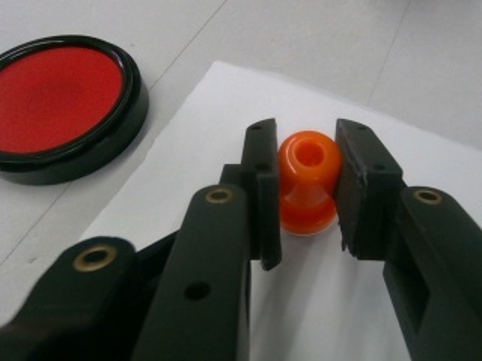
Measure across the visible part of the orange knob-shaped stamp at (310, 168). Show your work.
Real size ≈ 3.3 cm
Opposite edges: (310, 131), (310, 233)
Size in pixels = 233 - 131 = 102 px
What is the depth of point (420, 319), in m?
0.066
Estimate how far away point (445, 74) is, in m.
0.150
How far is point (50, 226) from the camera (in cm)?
11.3
